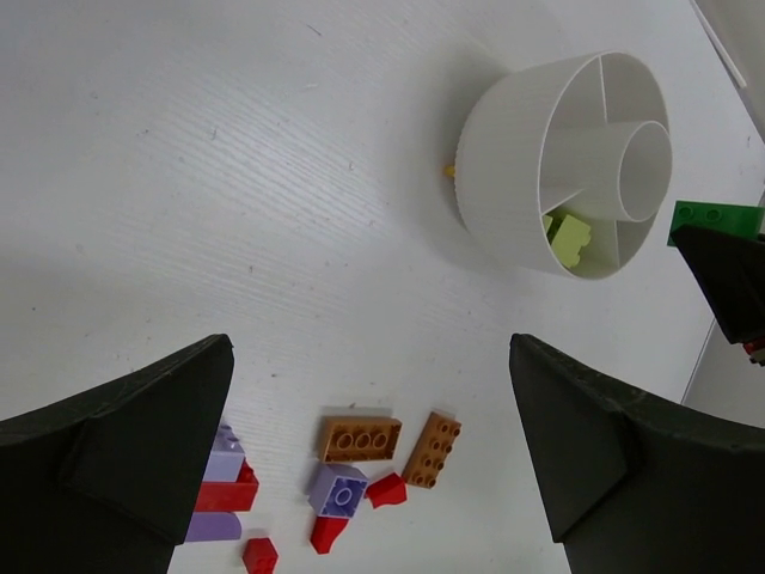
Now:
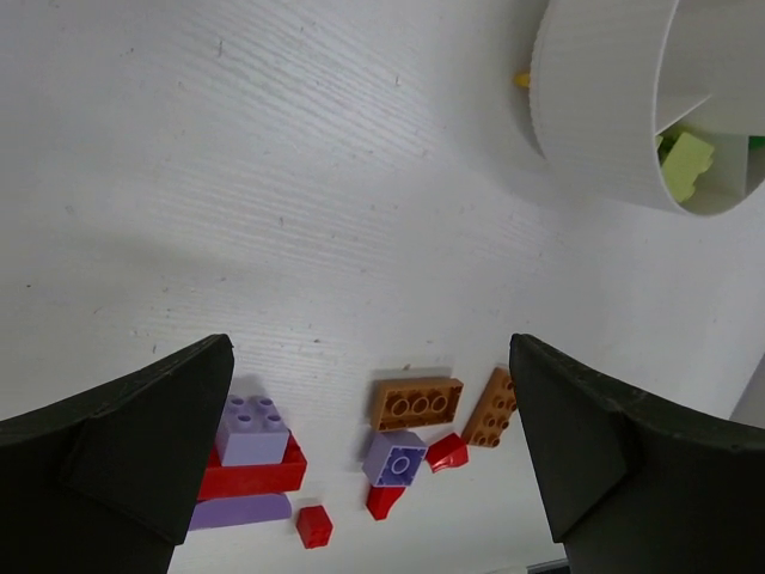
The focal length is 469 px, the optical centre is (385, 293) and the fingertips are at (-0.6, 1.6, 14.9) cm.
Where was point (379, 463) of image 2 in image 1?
[324, 493]
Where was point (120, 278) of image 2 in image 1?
[111, 307]
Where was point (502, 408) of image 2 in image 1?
[437, 449]
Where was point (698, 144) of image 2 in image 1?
[579, 224]
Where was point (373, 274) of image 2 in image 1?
[326, 320]
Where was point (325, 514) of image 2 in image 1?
[271, 546]
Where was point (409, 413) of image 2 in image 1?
[353, 447]
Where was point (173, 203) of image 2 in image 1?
[164, 249]
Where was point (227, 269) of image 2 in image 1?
[202, 306]
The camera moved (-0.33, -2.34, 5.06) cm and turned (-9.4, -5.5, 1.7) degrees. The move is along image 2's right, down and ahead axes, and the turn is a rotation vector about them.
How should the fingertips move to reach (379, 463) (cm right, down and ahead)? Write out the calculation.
Match in image 1: (324, 493)
Lens distortion: small
With the camera's turn undone = (324, 493) rotated by (9.4, 5.5, -1.7) degrees = (376, 407)
Shift in y = 407 - 463 = -56 px
Pixels from centre = 407 - 293 = 114 px
Depth = (focal length * move down - pixels from centre * move ahead) / shift = (469 * (-2.34) - 114 * 5.06) / (-56) = (-1097.46 - 576.84) / (-56) = -1674.3 / (-56) = 29.9 cm
Right of the camera = (x - centre x) * depth / focal length = (379 - 385) * 29.9 / 469 = -0.4 cm
Down from the camera = (y - centre y) * depth / focal length = (463 - 293) * 29.9 / 469 = 10.8 cm
From the fingertips = (right, down, depth) - fingertips = (-0.4, 10.8, 29.9) - (-0.6, 1.6, 14.9) = (0.2, 9.2, 15.0) cm
If I closed now, would that point be between the fingertips? no
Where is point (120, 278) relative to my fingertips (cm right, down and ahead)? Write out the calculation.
Match in image 1: (111, 307)
Lens distortion: small
With the camera's turn undone = (111, 307) rotated by (9.4, 5.5, -1.7) degrees = (166, 238)
Shift in x = 166 - 120 = 46 px
Pixels from centre = 166 - 385 = -219 px
Depth = (focal length * move right - pixels from centre * move ahead) / shift = (469 * (-0.33) - (-219) * 5.06) / 46 = (-154.77 - (-1108.14)) / 46 = 953.37 / 46 = 20.7 cm
Right of the camera: about -11.8 cm
Down from the camera: about -0.7 cm
From the fingertips = (right, down, depth) - fingertips = (-11.8, -0.7, 20.7) - (-0.6, 1.6, 14.9) = (-11.2, -2.3, 5.8) cm
If I closed now, would that point be between the fingertips? no
